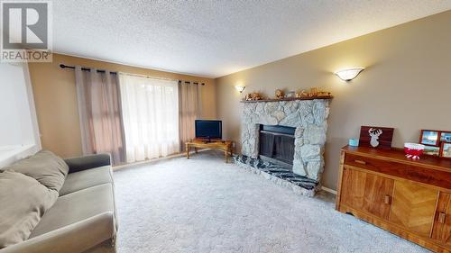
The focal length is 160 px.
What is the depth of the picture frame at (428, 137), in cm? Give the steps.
Edge pixels: (419, 137), (439, 137)
Actual span ≈ 21.0 cm
Span in pixels = 439 - 419 = 20 px
Depth = focal length · actual span / span in pixels = 160 · 21.0 / 20 = 168.0 cm
